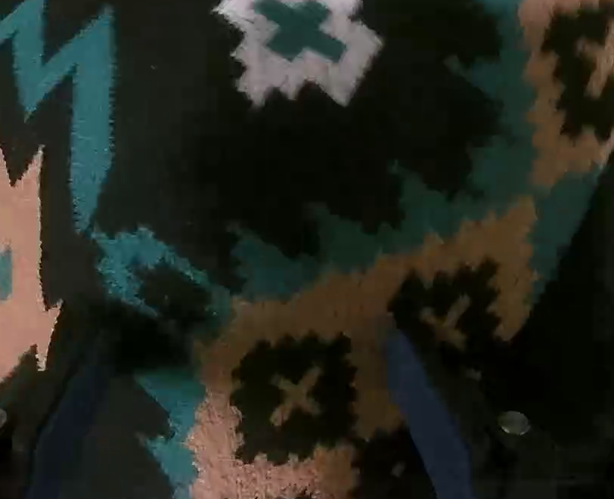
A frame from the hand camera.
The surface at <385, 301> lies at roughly 11 cm from the camera.
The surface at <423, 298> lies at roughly 11 cm from the camera.
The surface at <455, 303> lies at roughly 11 cm from the camera.
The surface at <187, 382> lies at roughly 12 cm from the camera.
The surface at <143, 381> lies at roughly 12 cm from the camera.
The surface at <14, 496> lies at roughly 6 cm from the camera.
